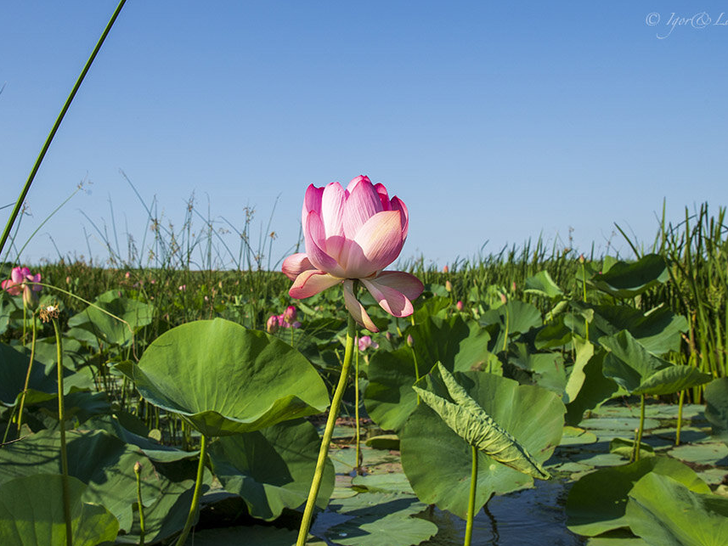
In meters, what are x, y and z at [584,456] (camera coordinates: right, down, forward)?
(0.66, 0.55, 1.89)

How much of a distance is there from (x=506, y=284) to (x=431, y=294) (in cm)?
126

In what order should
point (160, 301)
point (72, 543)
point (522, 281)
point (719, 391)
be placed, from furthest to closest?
point (522, 281) > point (160, 301) > point (719, 391) > point (72, 543)

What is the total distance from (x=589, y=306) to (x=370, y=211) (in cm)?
171

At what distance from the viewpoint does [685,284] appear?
9.92ft

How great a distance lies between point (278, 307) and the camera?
3.97 metres

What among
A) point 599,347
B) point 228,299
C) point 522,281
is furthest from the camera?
point 522,281

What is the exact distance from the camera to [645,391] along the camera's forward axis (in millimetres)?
1495

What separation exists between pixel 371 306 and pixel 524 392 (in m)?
2.17

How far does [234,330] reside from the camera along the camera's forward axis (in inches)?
37.7

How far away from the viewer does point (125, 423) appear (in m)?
1.40

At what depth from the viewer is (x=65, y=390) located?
155 centimetres

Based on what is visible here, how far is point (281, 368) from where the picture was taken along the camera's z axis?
94cm

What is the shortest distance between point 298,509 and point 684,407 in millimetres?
1947

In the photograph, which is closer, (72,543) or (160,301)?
(72,543)

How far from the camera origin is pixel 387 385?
1809mm

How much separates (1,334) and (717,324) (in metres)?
2.87

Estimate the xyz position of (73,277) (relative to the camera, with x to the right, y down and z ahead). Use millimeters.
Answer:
(-2007, 30, 4157)

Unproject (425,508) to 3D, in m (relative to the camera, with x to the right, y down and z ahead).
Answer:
(0.14, 0.53, 1.39)

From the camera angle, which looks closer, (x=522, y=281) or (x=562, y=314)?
(x=562, y=314)

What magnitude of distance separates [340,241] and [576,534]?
100cm

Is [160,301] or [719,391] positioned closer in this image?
[719,391]

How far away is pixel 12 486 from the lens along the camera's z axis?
0.68m
